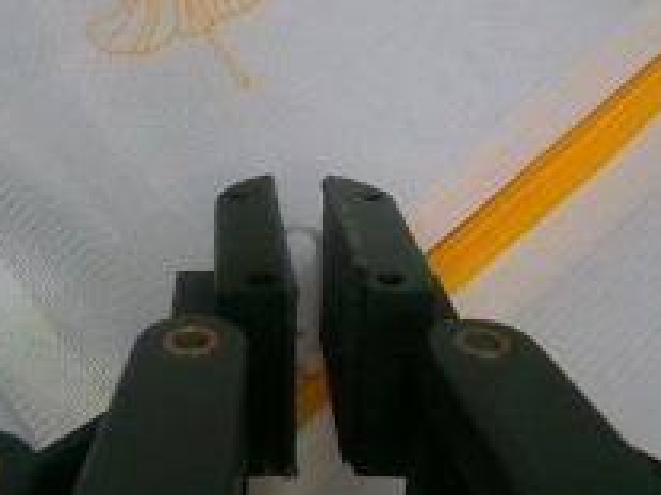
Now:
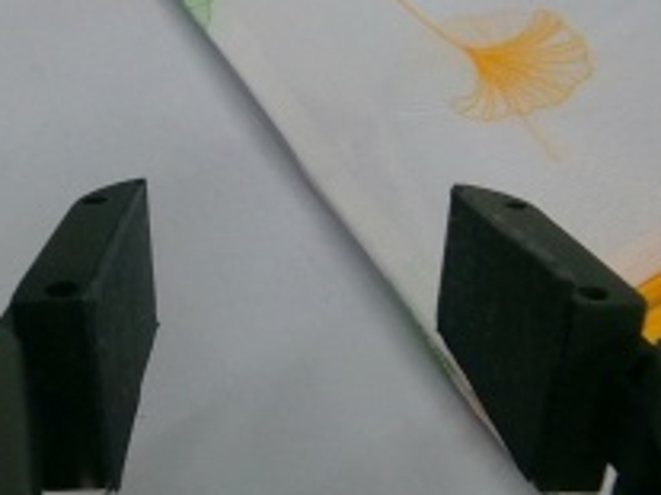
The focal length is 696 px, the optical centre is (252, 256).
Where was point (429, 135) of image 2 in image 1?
[54, 98]
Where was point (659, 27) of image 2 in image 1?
out of view
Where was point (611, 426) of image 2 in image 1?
on the gripper
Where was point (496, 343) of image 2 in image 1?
on the gripper
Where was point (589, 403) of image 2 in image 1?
on the gripper
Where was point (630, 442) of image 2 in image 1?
on the gripper
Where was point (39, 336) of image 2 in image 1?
on the gripper
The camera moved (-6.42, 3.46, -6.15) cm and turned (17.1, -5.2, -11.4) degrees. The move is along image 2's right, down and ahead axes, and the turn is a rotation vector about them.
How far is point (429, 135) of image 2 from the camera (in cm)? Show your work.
In image 1: (54, 98)
Lens distortion: small
Without the rotation = (54, 98) rotated by (-17.1, 5.2, 11.4) degrees = (138, 280)
Disparity in x = 138 − 429 = -291 px
Pixels from centre = 138 − 252 = -114 px
Depth = (focal length × move right − pixels from centre × move ahead) / disparity = (696 × (-6.42) − (-114) × (-6.15)) / (-291) = (-4468.32 − 701.1) / (-291) = -5169.42 / (-291) = 17.8 cm
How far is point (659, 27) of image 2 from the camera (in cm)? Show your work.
In image 1: out of view, so can't triangulate
Estimated depth ≈ 20.4 cm
